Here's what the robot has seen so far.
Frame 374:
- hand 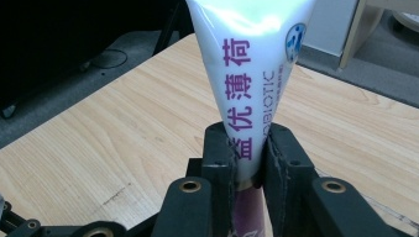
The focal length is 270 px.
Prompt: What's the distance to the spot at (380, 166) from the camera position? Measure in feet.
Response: 0.8 feet

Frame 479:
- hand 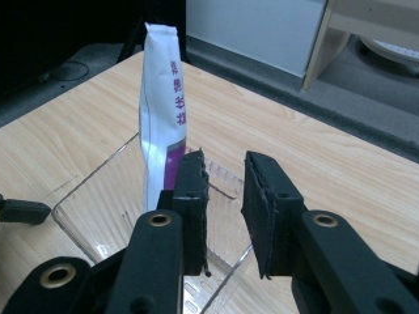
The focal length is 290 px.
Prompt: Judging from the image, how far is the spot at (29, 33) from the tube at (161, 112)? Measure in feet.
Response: 4.9 feet

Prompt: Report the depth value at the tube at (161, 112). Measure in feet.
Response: 0.6 feet

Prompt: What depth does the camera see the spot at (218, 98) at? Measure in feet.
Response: 1.4 feet

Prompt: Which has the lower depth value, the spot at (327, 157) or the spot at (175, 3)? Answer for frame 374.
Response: the spot at (327, 157)

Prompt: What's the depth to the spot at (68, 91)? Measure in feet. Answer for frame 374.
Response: 4.7 feet

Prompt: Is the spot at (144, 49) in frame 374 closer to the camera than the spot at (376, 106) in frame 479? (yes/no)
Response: no

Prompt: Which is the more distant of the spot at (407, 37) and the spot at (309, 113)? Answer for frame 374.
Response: the spot at (407, 37)

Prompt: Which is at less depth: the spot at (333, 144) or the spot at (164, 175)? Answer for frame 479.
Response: the spot at (164, 175)

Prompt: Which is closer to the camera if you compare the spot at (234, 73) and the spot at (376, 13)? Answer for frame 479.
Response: the spot at (376, 13)

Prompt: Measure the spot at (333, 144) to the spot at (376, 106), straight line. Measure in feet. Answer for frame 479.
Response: 4.0 feet

